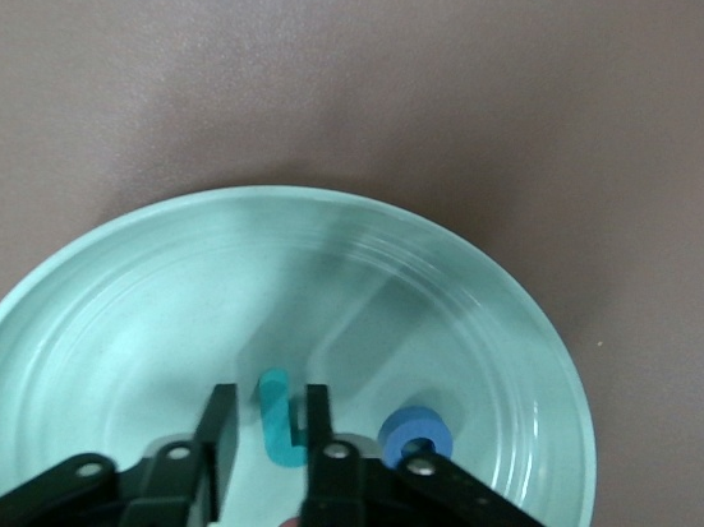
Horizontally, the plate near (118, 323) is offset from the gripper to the left.
